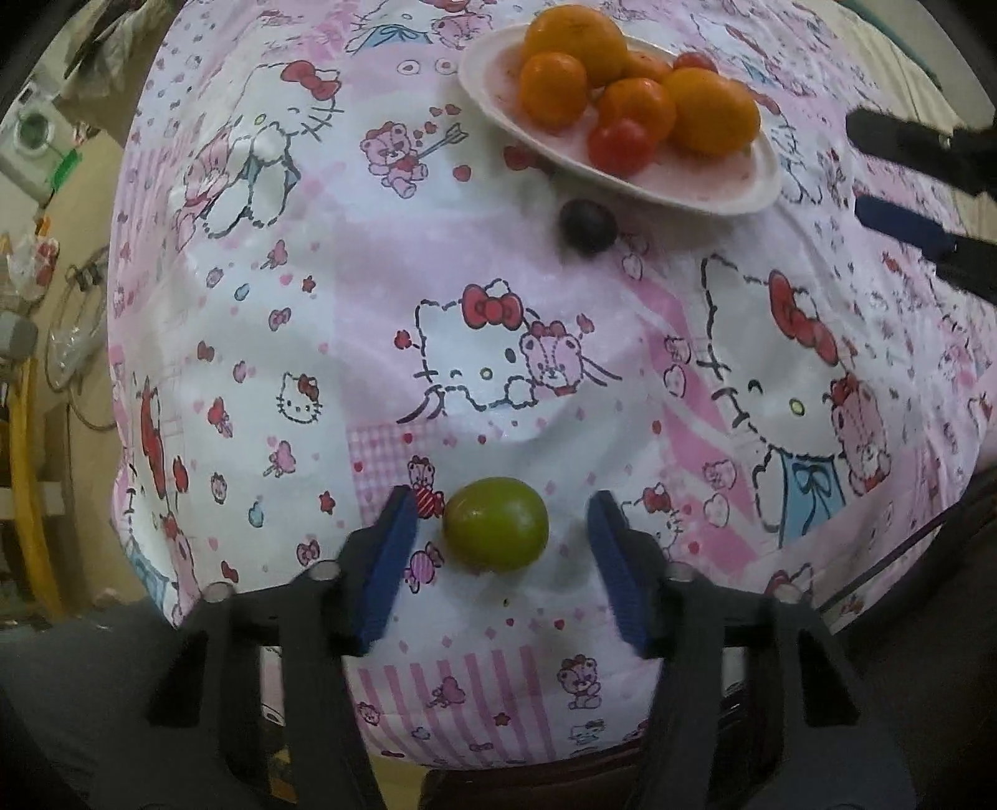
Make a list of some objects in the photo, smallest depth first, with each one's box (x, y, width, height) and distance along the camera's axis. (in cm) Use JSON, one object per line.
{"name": "green round fruit", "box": [443, 477, 106, 94], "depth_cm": 10.4}
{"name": "orange fruit", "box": [596, 78, 81, 66], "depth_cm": 13.8}
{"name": "orange fruit", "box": [664, 67, 97, 90], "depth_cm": 13.8}
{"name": "orange fruit", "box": [519, 52, 69, 79], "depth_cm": 13.9}
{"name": "red tomato", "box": [588, 118, 67, 59], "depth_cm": 14.1}
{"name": "dark purple round fruit", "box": [558, 199, 61, 58], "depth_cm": 14.1}
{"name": "white oval plate", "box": [458, 25, 323, 191], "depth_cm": 15.7}

